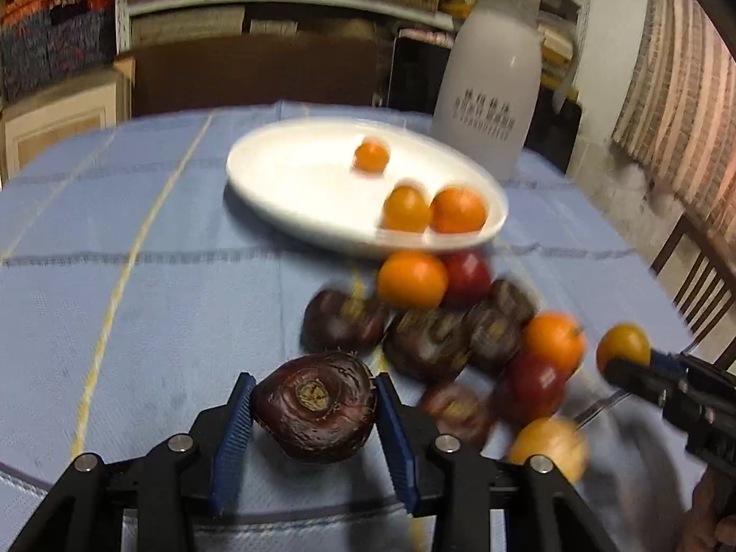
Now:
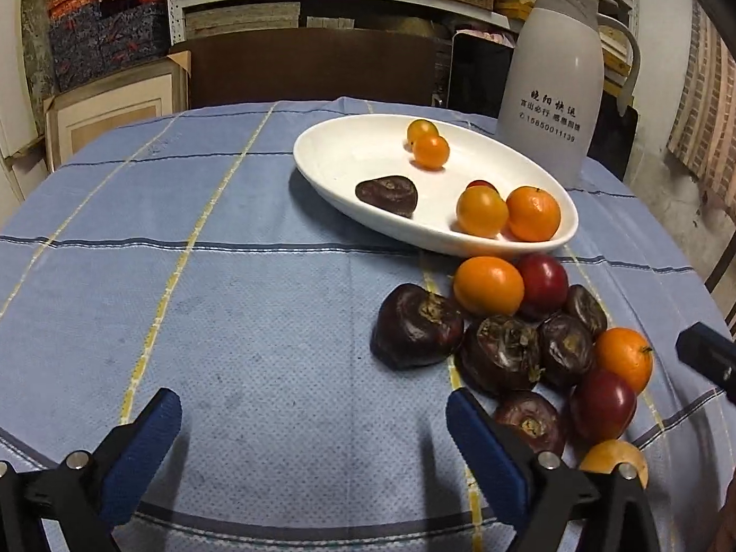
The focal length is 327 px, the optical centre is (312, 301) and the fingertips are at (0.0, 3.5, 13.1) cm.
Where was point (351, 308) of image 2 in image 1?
[281, 310]
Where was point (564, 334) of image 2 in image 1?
[490, 323]
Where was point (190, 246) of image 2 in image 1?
[132, 257]
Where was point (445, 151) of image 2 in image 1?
[376, 155]
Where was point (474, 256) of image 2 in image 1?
[399, 255]
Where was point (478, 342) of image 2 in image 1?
[399, 335]
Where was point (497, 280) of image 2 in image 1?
[418, 276]
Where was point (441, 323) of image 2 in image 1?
[363, 320]
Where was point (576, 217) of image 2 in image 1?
[504, 213]
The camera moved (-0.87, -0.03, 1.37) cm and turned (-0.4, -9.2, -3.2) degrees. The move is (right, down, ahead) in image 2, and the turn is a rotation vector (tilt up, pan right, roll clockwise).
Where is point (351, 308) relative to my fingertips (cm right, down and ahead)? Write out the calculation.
In image 1: (281, 310)
Lens distortion: small
Corrected for the turn = (281, 310) rotated by (0.4, 9.2, 3.2) degrees = (333, 307)
Parallax in x = 333 - 351 = -18 px
Pixels from centre = 333 - 312 = 21 px
Depth = (focal length · move right - pixels from centre · move ahead) / parallax = (327 · (-0.87) - 21 · 1.37) / (-18) = (-284.49 - 28.77) / (-18) = -313.26 / (-18) = 17.4 cm
Right of the camera = (x - centre x) · depth / focal length = (351 - 312) · 17.4 / 327 = 2.1 cm
Down from the camera = (y - centre y) · depth / focal length = (308 - 301) · 17.4 / 327 = 0.4 cm
Offset = (right, down, depth) - fingertips = (2.1, 0.4, 17.4) - (0.0, 3.5, 13.1) = (2.1, -3.1, 4.3) cm
Between the fingers? no
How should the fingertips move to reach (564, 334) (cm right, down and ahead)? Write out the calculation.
In image 1: (490, 323)
Lens distortion: too large to triangulate
Estimated depth ≈ 13.7 cm
Right of the camera ≈ 13.6 cm
Down from the camera ≈ 1.8 cm
Offset = (right, down, depth) - fingertips = (13.6, 1.8, 13.7) - (0.0, 3.5, 13.1) = (13.6, -1.7, 0.6) cm
Between the fingers? no
